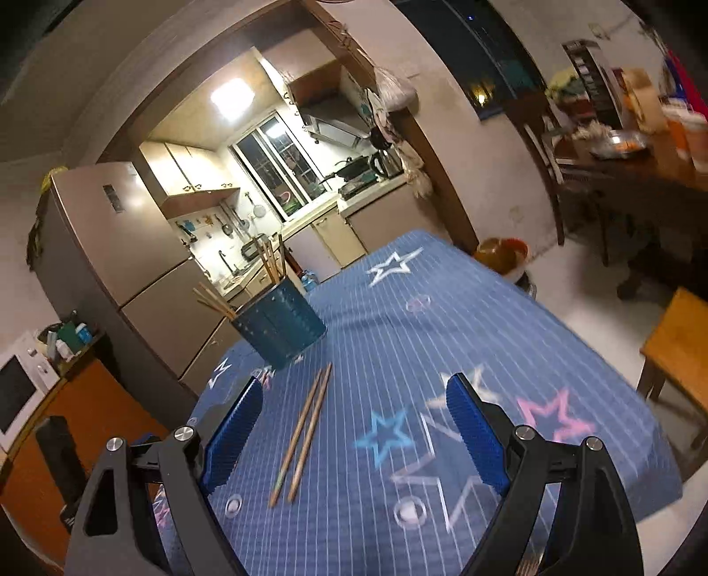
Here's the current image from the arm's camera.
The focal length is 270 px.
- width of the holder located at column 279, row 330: 14.3 cm
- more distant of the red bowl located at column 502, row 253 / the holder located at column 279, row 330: the red bowl
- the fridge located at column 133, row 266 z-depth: 82.7 cm
